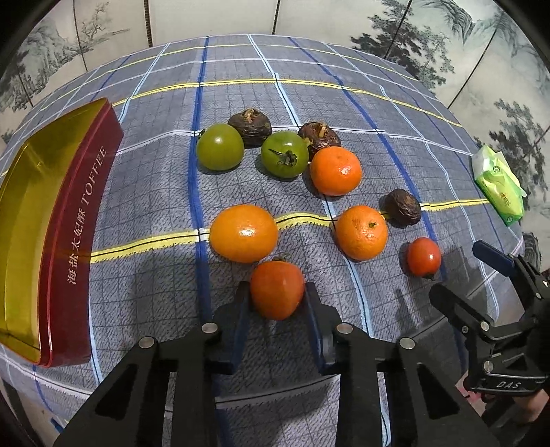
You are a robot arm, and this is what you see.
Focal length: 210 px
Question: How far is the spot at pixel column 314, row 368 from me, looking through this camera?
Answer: 10.8 cm

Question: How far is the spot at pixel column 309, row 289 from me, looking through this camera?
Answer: 10.8 cm

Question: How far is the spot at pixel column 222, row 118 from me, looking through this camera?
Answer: 19.0 cm

